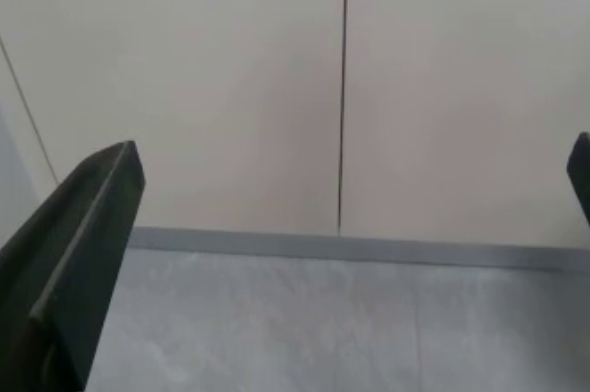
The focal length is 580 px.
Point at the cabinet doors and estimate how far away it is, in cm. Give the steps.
Position in the image: (335, 34)
Endpoints: (4, 45), (341, 45)
Apparent span = 341 − 4 = 337 px
Real span ≈ 41.2 cm
Depth = focal length × real span ÷ apparent span = 580 × 41.2 ÷ 337 = 70.9 cm
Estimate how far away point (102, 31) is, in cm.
67.9
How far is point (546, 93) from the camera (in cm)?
69.0
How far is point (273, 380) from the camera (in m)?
0.86
